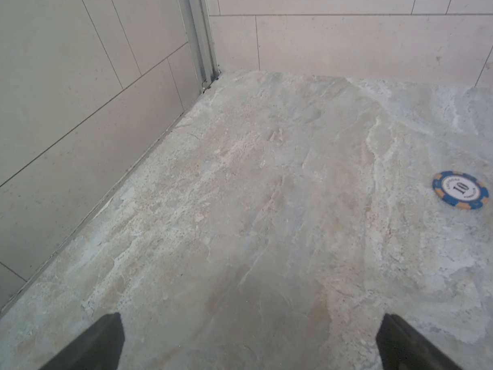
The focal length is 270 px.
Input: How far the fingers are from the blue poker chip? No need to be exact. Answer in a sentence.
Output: The distance from the fingertips to the blue poker chip is 24 cm.
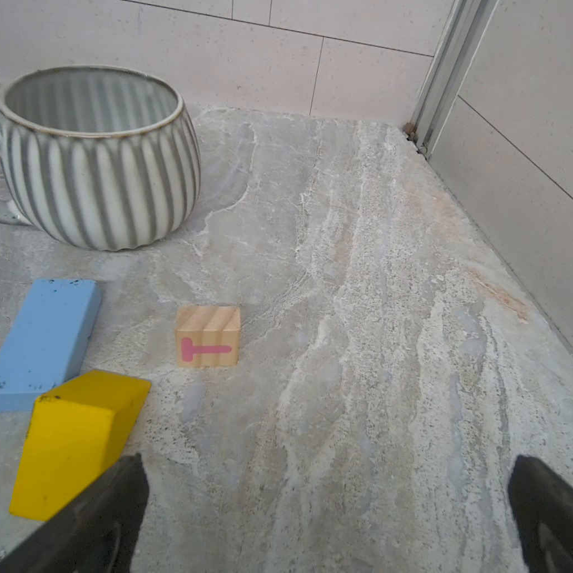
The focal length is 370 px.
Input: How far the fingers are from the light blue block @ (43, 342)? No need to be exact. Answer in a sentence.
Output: The distance from the fingertips to the light blue block @ (43, 342) is 15 cm.
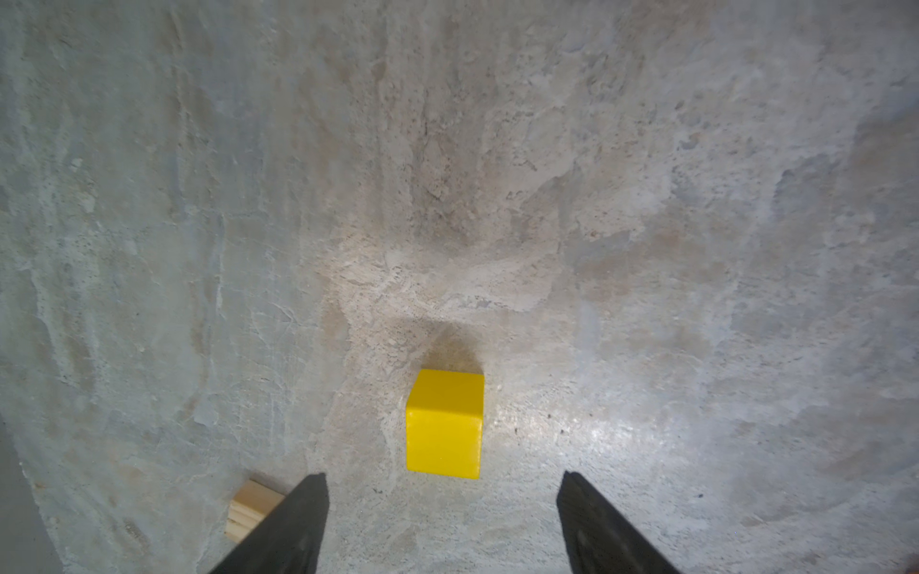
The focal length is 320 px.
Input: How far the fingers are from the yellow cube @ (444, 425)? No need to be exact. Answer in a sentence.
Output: The distance from the fingertips to the yellow cube @ (444, 425) is 3 cm.
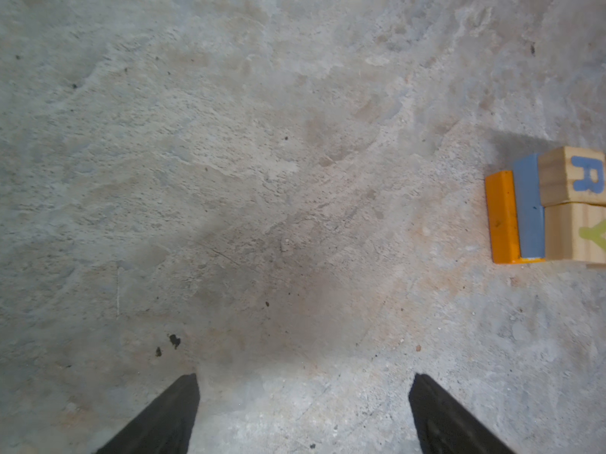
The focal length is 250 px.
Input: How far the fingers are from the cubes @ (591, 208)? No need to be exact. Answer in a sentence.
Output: The distance from the fingertips to the cubes is 18 cm.
